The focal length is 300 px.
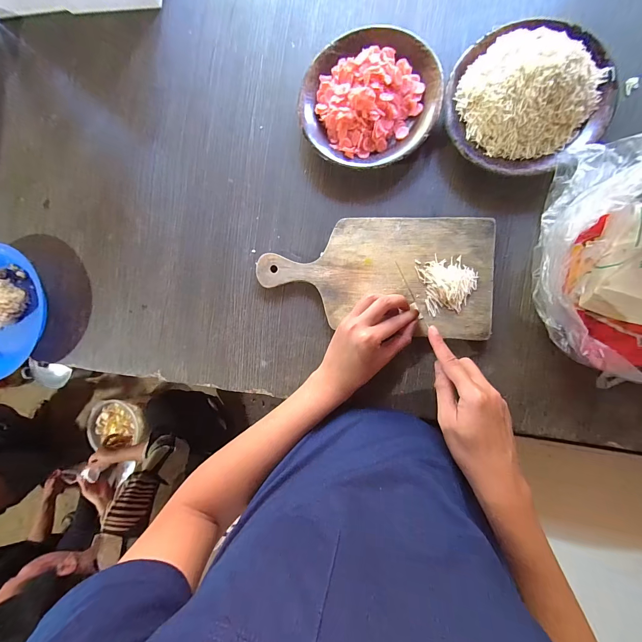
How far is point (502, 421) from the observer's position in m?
0.316

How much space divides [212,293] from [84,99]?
0.413 meters

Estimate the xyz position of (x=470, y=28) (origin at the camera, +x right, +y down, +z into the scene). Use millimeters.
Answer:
(201, -394, 406)

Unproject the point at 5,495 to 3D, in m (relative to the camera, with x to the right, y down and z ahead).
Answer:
(-1.512, 0.836, 1.446)

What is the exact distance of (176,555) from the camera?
1.054ft

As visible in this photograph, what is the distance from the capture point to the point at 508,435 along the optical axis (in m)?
0.316

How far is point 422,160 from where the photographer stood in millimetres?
420

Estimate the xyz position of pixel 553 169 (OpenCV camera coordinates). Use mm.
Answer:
(281, -183, 365)

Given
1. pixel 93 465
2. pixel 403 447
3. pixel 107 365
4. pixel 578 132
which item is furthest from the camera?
pixel 93 465

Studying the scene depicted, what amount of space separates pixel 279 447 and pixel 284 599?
19.9 centimetres

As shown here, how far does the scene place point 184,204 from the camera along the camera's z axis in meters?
0.480

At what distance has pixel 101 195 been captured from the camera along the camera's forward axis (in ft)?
1.676

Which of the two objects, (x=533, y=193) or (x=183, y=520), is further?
(x=533, y=193)

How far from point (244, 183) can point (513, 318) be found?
43.1 centimetres

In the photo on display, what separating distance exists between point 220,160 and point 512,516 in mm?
584

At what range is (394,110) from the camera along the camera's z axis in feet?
1.305

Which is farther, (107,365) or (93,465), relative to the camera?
(93,465)

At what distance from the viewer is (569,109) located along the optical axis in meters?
0.351

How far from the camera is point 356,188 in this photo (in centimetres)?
42.9

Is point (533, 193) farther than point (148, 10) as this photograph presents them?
No

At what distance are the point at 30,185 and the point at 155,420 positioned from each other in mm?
883

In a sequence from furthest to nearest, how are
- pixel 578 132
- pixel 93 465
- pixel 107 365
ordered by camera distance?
1. pixel 93 465
2. pixel 107 365
3. pixel 578 132

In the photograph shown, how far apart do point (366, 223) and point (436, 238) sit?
0.311ft
